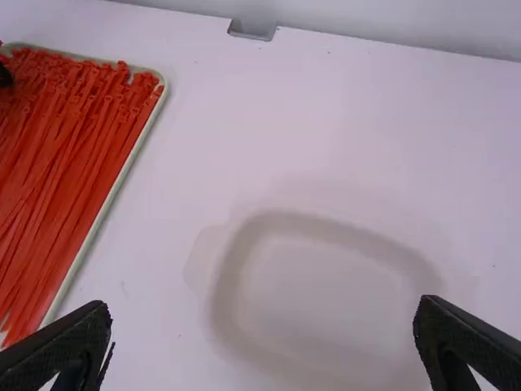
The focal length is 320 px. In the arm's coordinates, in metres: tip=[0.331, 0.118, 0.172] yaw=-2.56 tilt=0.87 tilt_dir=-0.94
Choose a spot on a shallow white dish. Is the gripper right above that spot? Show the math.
Shallow white dish: pixel (244, 236)
Going straight down, the gripper lands at: (280, 332)
Gap right in the image ≈ -0.033 m
Gap up in the image ≈ 0.090 m
Image right, in the arm's axes = (cos(yaw), sin(yaw)) = (cos(-2.56), sin(-2.56)) = (-0.836, -0.549)
Image up, in the arm's axes = (-sin(yaw), cos(yaw)) = (0.549, -0.836)
Move = gap right × image right + gap up × image up = -0.033 × (-0.836, -0.549) + 0.090 × (0.549, -0.836) = (0.077, -0.057) m
Target = tip + move = (0.331, 0.118) + (0.077, -0.057) = (0.408, 0.061) m
Length of the move = √(0.077² + (-0.057)²) = 0.096 m
Lined up (within 0.02 m)? 0.096 ≥ 0.02, so no
